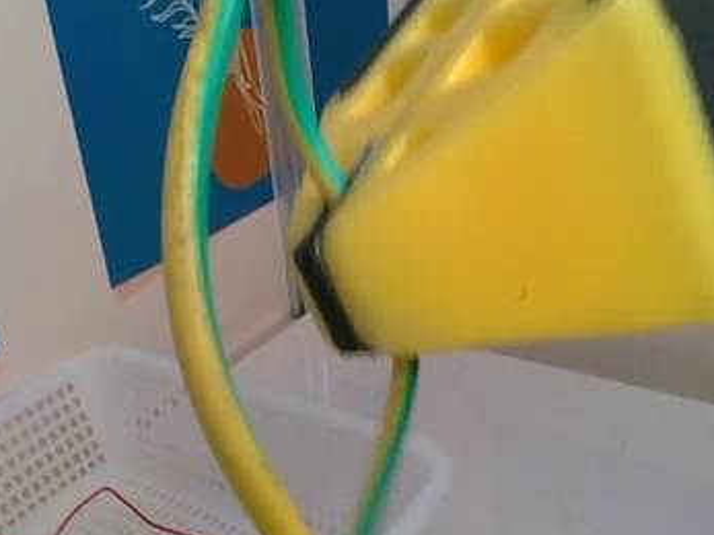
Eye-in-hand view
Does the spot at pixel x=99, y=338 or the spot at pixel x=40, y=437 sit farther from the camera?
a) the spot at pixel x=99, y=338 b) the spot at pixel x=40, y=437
a
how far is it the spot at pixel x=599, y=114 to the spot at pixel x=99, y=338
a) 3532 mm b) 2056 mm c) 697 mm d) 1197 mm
c
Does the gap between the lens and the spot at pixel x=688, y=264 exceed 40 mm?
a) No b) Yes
b
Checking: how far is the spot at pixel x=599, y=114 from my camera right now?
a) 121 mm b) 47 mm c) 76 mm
c
